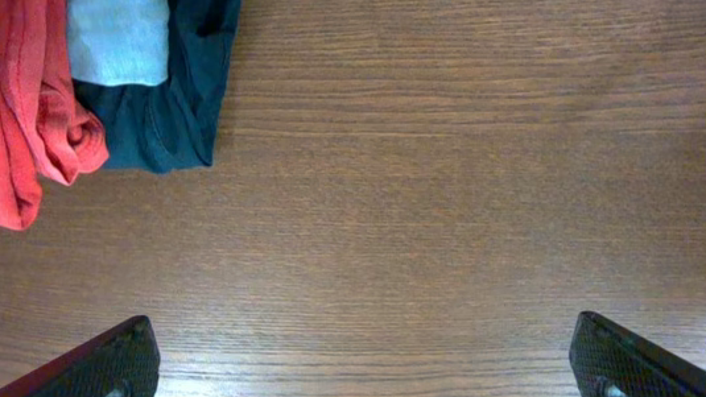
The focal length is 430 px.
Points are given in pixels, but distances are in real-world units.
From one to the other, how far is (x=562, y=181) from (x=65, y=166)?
10.72 inches

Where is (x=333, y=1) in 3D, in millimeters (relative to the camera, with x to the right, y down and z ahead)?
(-12, -118, 254)

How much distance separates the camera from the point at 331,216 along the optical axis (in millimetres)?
269

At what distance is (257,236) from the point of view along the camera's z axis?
28.0 cm

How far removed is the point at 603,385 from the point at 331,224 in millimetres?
198

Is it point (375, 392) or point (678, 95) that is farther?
point (375, 392)

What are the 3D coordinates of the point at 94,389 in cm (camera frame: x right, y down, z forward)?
(-4.5, 3.3, 7.6)

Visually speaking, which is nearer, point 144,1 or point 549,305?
point 144,1

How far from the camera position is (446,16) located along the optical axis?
0.24m

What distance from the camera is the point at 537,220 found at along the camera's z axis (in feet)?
0.81

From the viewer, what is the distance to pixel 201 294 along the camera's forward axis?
11.49 inches

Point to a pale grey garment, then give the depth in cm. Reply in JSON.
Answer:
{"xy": [118, 13], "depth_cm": 20.5}

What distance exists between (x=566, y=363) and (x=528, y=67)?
0.18 metres

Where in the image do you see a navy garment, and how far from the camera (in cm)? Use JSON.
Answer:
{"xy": [189, 92], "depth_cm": 24.5}

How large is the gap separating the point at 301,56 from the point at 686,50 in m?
0.22

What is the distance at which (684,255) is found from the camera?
0.23 m

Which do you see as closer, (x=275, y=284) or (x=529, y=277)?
(x=529, y=277)

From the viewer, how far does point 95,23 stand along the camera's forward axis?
0.20 m

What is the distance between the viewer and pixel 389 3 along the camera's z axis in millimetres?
248
